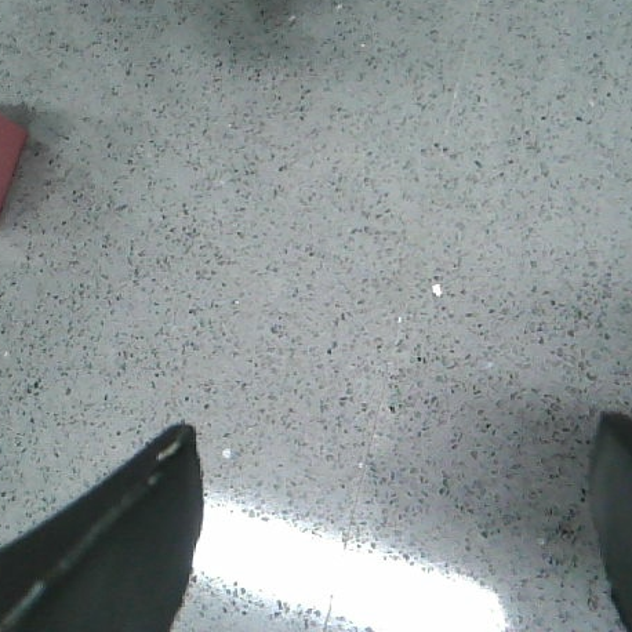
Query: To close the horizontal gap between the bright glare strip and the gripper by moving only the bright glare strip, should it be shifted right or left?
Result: right
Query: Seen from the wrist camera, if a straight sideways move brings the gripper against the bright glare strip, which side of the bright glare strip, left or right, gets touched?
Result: right
